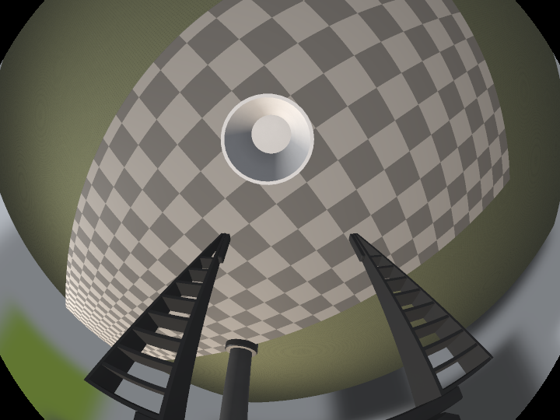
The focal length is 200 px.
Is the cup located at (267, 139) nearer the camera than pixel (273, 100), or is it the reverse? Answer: pixel (273, 100)
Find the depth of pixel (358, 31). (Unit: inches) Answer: roughly 6.2 inches
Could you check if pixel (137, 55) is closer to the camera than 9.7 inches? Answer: no
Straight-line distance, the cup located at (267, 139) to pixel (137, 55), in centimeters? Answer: roughly 106.6 centimeters
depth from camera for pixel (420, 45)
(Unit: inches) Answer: roughly 6.0 inches
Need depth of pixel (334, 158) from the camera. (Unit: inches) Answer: roughly 9.2 inches
